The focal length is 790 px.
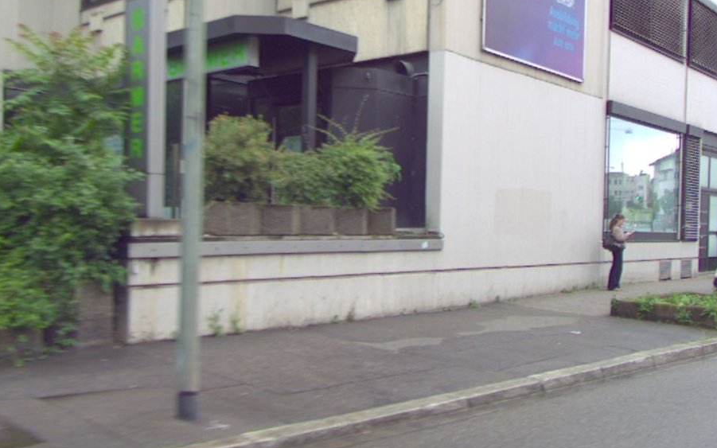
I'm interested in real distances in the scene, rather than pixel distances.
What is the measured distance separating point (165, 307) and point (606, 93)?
40.8 ft

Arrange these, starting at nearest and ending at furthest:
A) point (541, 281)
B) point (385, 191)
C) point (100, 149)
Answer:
point (100, 149) < point (385, 191) < point (541, 281)

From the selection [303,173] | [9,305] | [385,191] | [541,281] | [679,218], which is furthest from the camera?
[679,218]

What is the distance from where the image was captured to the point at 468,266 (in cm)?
1370

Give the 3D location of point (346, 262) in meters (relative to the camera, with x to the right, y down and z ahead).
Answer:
(-0.19, 0.53, 11.20)

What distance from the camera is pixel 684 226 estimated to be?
71.9ft

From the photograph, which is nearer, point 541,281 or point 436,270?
point 436,270

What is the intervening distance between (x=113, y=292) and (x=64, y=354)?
882 millimetres

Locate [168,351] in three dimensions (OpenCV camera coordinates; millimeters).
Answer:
(-2013, 1292, 8153)

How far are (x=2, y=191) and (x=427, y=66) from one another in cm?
753

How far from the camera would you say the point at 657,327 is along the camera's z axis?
11.9m

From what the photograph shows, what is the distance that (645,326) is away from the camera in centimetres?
1192

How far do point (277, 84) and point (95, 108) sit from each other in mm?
5174

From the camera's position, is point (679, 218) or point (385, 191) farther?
point (679, 218)

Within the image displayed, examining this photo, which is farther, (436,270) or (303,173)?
(436,270)

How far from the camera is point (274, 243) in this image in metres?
10.0

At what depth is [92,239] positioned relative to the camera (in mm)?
7869

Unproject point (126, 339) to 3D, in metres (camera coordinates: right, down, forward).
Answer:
(-2.53, 1.20, 8.35)

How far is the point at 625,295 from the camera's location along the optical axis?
16.0 metres

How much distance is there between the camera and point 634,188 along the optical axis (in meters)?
19.7

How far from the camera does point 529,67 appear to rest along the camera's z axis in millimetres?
15238

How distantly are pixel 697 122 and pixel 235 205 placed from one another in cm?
1644

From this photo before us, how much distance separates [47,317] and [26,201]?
1.28m
